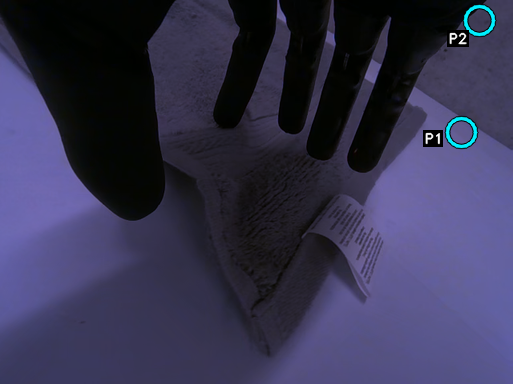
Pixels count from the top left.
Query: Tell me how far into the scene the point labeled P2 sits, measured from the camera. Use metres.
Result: 0.534m
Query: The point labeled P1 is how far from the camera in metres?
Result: 0.524m
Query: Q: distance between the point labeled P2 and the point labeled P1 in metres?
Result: 0.196m
